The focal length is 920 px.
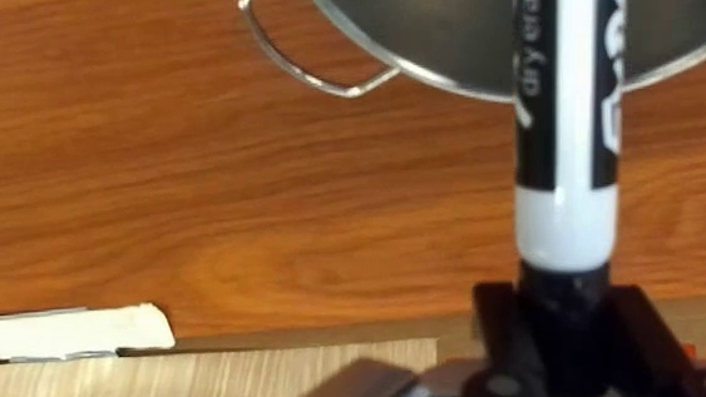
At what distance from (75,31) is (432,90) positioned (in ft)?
0.325

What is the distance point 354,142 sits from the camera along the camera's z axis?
27.6cm

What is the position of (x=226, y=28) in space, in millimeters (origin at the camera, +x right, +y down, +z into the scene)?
(-34, -46, 253)

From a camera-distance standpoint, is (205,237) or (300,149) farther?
(205,237)

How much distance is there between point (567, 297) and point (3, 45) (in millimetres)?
185

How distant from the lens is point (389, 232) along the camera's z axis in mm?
303

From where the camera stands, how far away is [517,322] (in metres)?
0.150

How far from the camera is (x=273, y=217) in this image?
0.303m

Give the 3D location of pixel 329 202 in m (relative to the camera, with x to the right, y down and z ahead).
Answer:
(-0.007, 0.001, 0.295)

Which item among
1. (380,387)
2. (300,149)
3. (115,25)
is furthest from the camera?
(300,149)

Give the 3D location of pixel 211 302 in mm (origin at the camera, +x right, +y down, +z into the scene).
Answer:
(-51, 38, 339)

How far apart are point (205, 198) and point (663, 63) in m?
0.168

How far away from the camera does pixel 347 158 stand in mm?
281

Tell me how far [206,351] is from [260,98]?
0.132 metres

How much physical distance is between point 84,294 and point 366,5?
0.207 m

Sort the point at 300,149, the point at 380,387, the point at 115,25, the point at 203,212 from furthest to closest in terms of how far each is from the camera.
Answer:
1. the point at 203,212
2. the point at 300,149
3. the point at 115,25
4. the point at 380,387

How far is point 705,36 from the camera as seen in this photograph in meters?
0.171

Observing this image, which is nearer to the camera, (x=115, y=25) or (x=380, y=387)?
(x=380, y=387)

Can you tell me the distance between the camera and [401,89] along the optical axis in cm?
26.1

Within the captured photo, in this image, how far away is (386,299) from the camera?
0.327 m

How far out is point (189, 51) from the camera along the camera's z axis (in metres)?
0.260

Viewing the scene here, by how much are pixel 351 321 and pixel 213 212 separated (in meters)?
0.069
